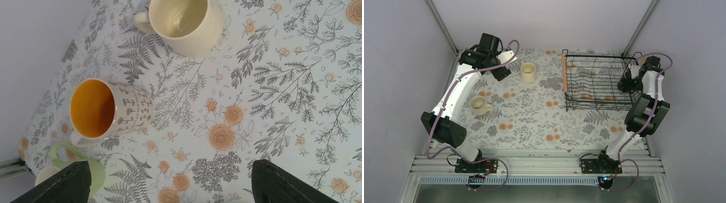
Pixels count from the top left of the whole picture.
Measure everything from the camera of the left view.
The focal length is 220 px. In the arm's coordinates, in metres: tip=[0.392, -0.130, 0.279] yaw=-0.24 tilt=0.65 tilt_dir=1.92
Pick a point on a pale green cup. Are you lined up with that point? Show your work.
Pale green cup: at (96, 175)
Going straight down, the gripper lands at: (237, 128)
Offset right in the picture ≈ -0.256 m
Offset up in the picture ≈ -0.090 m
Picture right, in the arm's axes = (cos(yaw), sin(yaw)) = (cos(-0.24), sin(-0.24)) = (0.971, -0.238)
Picture up, in the arm's axes = (-sin(yaw), cos(yaw)) = (0.238, 0.971)
Move = offset right × picture right + offset up × picture up = -0.256 × (0.971, -0.238) + (-0.090) × (0.238, 0.971) = (-0.270, -0.026) m
Target = tip + move = (0.392, -0.130) + (-0.270, -0.026) = (0.122, -0.156) m
Distance to move = √((-0.270)² + (-0.026)²) = 0.271 m
Lined up (within 0.02 m)? 0.271 ≥ 0.02, so no
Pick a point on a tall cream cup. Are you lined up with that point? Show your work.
Tall cream cup: at (185, 14)
Going straight down, the gripper lands at: (237, 128)
Offset right in the picture ≈ -0.075 m
Offset up in the picture ≈ 0.196 m
Picture right, in the arm's axes = (cos(yaw), sin(yaw)) = (cos(-0.24), sin(-0.24)) = (0.971, -0.238)
Picture up, in the arm's axes = (-sin(yaw), cos(yaw)) = (0.238, 0.971)
Move = offset right × picture right + offset up × picture up = -0.075 × (0.971, -0.238) + 0.196 × (0.238, 0.971) = (-0.026, 0.208) m
Target = tip + move = (0.392, -0.130) + (-0.026, 0.208) = (0.366, 0.078) m
Distance to move = √((-0.026)² + 0.208²) = 0.210 m
Lined up (within 0.02 m)? 0.210 ≥ 0.02, so no
